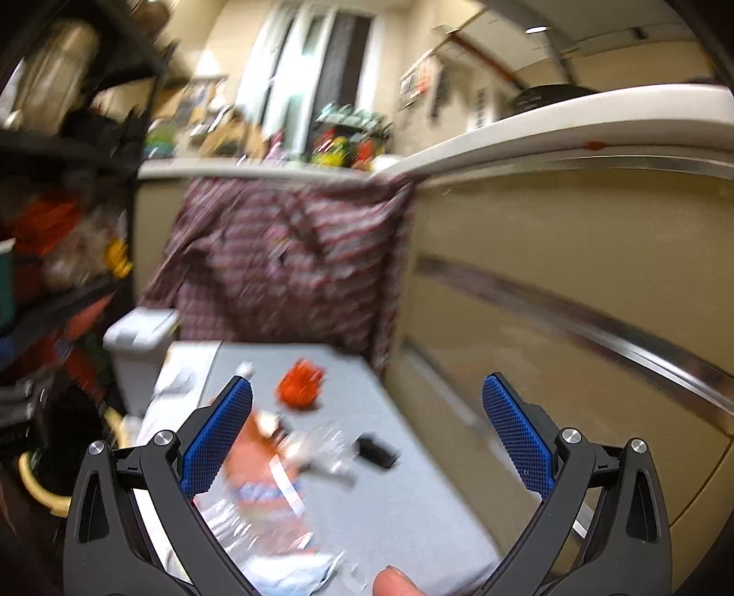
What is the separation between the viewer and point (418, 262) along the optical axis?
0.57 meters

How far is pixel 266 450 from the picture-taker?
1.072 ft

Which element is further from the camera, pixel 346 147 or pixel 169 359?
pixel 346 147

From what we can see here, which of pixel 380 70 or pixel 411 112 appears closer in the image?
pixel 411 112

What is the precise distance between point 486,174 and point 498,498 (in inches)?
17.92

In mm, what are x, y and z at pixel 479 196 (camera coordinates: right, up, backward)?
(168, 157, -379)

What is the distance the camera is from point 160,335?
0.62 m

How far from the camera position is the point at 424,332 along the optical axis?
20.83 inches

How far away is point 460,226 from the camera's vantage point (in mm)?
427

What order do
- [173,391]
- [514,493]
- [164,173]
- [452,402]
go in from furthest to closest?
[164,173] > [173,391] > [452,402] > [514,493]

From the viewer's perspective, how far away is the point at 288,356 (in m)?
0.71

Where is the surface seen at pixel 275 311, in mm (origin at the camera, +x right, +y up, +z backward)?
(-279, -30, -832)

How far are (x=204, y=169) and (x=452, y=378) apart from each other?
890mm

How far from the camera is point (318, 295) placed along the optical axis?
0.74 meters

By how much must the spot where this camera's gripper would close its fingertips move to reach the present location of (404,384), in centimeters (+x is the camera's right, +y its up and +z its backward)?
(7.9, -14.1, -45.3)

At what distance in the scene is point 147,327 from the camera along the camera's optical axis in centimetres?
62.2

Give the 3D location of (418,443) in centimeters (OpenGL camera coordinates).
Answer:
(9.8, -27.1, -48.5)

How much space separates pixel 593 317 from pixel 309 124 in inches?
62.87

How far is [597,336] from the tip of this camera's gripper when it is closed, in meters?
0.23

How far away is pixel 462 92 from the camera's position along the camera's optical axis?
94.9 cm

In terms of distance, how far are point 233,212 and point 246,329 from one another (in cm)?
37.7

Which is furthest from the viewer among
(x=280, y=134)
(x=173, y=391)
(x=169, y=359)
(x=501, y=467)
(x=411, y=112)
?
(x=280, y=134)

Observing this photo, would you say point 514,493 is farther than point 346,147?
No

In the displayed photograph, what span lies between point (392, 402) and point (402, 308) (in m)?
0.22

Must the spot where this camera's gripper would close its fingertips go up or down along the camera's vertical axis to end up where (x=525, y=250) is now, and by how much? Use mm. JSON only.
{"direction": "up", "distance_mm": 97}

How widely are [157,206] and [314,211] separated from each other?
1.818 ft

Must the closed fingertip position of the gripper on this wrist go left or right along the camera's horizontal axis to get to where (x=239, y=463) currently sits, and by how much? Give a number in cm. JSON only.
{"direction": "left", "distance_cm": 16.5}
